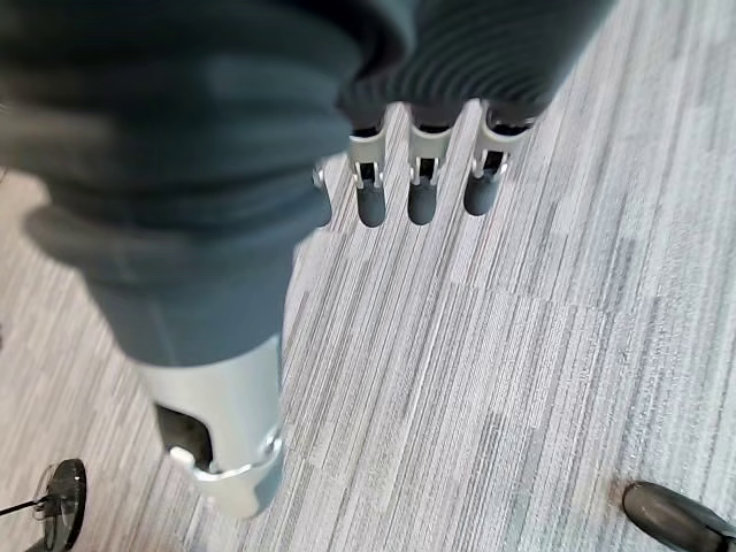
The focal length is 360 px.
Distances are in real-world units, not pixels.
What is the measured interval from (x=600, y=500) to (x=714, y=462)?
0.475 feet

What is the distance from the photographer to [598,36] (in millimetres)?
658

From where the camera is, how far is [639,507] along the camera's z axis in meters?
0.47

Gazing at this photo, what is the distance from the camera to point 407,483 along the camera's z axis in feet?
2.11

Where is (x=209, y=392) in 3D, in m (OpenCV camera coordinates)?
(-0.021, 0.015, 0.054)

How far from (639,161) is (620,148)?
0.04 metres

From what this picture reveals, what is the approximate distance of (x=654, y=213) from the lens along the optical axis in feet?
1.81

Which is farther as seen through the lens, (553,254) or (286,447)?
(286,447)

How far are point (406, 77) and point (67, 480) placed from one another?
1.80 metres

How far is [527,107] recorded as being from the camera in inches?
4.07

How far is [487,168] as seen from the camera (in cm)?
16.5

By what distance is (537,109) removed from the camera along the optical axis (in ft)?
0.35

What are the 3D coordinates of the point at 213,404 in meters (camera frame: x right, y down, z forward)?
(-0.021, 0.017, 0.056)

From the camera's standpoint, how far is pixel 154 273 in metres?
0.04

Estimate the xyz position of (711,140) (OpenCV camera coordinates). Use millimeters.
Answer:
(538, -228, 532)

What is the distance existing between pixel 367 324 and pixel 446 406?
0.23 metres

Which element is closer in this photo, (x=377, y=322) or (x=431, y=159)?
(x=431, y=159)

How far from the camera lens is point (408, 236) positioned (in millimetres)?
771

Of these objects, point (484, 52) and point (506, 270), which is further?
point (506, 270)

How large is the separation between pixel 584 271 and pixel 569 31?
0.61 meters

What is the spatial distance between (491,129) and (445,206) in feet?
2.08

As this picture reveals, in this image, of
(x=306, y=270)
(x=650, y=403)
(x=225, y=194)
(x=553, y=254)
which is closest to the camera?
(x=225, y=194)

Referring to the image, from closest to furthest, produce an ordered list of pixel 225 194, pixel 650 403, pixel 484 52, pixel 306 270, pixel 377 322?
pixel 225 194 → pixel 484 52 → pixel 650 403 → pixel 377 322 → pixel 306 270
